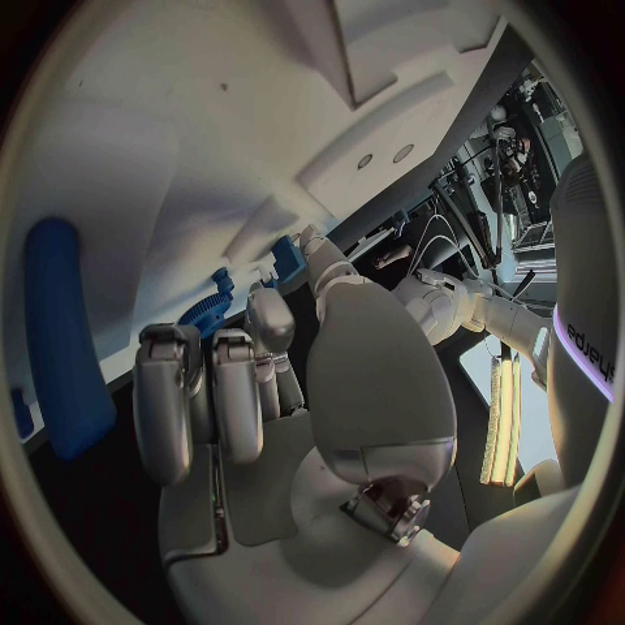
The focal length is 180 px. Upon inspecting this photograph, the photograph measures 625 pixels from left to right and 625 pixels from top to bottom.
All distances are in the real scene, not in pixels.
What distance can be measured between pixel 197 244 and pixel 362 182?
0.132 metres

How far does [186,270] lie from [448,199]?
676 millimetres

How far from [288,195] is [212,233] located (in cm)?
5.1

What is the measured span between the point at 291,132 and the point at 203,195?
0.043 meters

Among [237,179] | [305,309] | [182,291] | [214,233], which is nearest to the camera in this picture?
[237,179]

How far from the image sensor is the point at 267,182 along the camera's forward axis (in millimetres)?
82

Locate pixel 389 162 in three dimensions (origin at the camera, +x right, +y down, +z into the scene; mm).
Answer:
(70, -102, 118)

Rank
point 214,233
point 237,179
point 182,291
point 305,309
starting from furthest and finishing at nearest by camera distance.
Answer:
point 305,309, point 182,291, point 214,233, point 237,179

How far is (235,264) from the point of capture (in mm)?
122

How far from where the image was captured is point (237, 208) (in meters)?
0.083

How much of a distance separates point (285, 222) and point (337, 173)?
1.78 inches

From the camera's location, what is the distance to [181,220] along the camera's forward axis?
61 mm

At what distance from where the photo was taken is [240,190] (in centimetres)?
7.3

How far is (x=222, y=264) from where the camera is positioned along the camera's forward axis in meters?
0.124

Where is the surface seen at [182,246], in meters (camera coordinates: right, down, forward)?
(-0.064, -0.027, 0.075)

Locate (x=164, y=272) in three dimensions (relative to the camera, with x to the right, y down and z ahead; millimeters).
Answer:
(-80, -18, 78)

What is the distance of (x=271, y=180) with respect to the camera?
0.267 feet

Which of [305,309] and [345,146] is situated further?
[305,309]

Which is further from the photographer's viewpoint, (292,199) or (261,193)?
(292,199)

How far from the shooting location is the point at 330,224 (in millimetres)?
202

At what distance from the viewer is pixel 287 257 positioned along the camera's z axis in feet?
0.437

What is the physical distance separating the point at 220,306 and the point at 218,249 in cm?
7.8

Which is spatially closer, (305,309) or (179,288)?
(179,288)
